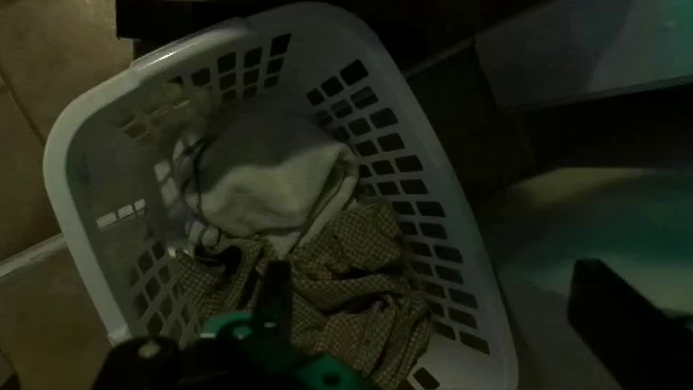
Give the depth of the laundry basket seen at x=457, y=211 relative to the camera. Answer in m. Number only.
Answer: 0.648
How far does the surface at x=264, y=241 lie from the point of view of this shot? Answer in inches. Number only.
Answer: 30.1
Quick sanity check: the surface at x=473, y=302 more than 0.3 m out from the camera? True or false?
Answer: True
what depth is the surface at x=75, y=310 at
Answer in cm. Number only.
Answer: 74.7
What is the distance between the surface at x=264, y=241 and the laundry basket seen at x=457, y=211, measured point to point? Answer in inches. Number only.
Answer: 11.3
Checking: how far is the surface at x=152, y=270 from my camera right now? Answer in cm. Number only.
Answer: 66.7
